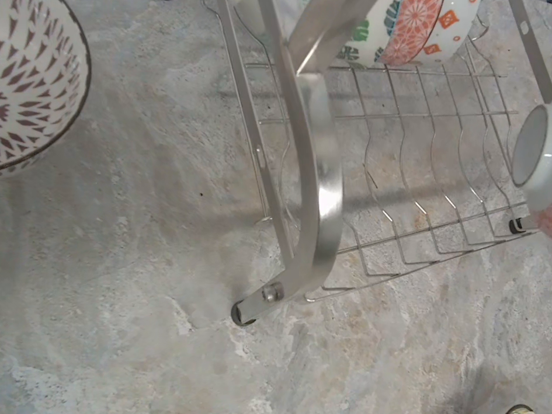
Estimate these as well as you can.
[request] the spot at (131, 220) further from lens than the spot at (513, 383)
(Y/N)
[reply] N
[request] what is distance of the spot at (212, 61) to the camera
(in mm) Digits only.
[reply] 314
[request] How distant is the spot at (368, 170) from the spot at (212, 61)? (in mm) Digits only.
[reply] 148
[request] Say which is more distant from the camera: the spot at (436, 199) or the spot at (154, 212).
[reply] spot at (436, 199)
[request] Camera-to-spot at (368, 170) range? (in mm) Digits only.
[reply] 339
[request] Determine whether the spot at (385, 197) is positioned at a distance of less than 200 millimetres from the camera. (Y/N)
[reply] N
